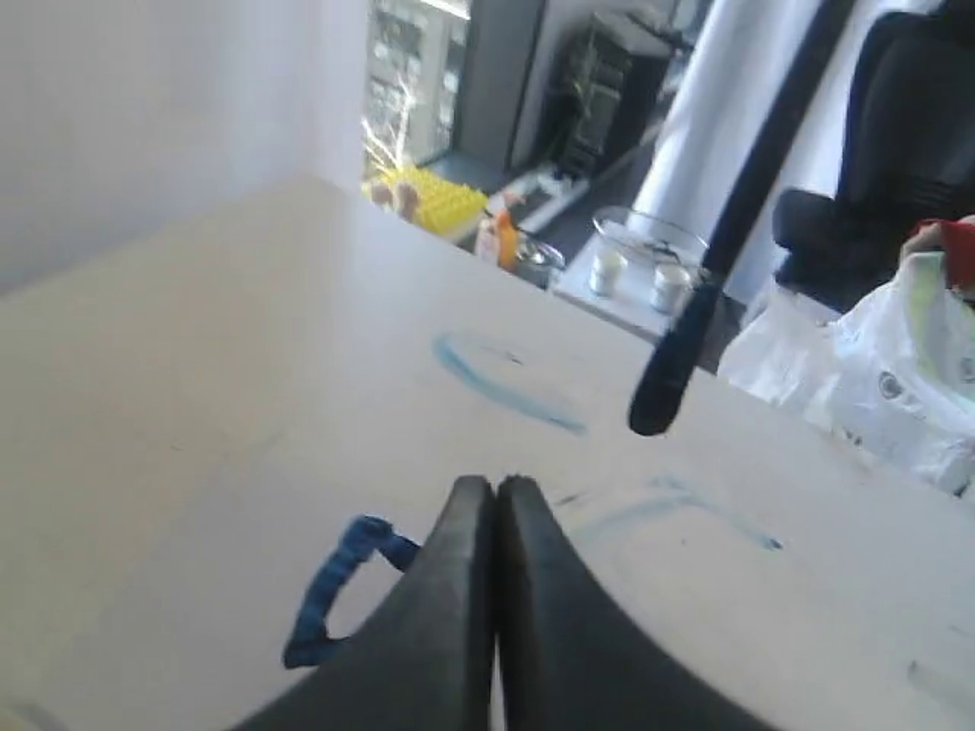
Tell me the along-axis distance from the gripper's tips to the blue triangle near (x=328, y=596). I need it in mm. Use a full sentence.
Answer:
Measured along the approach axis, the fingertips are short of the blue triangle near (x=328, y=596) by 272 mm.
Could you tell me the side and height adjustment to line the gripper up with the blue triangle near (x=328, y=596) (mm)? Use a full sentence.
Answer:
The alignment correction needed for the blue triangle near (x=328, y=596) in the end effector's frame is 98 mm left and 240 mm down.
